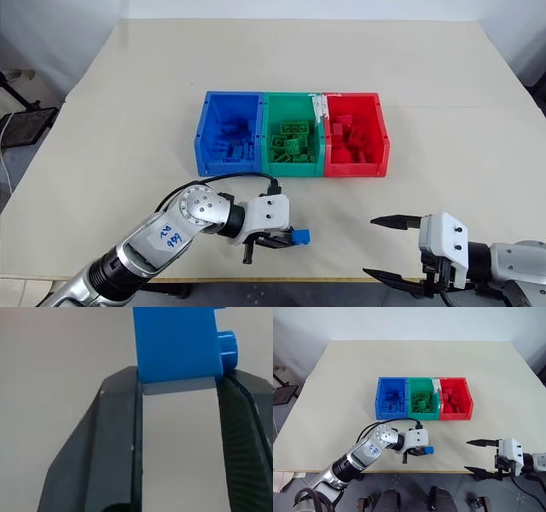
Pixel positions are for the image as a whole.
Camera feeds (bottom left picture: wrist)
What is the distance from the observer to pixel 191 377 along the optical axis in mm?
90

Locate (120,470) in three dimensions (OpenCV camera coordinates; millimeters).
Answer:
(-2, 9, 66)

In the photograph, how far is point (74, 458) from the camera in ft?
0.227

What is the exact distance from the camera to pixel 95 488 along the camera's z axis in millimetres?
64

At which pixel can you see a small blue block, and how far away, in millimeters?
(176, 320), 92 millimeters

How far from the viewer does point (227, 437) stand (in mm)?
87

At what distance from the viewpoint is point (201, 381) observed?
91mm

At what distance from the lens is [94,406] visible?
0.254 feet

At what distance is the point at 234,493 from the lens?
0.080 m

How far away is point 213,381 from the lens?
9.2 cm
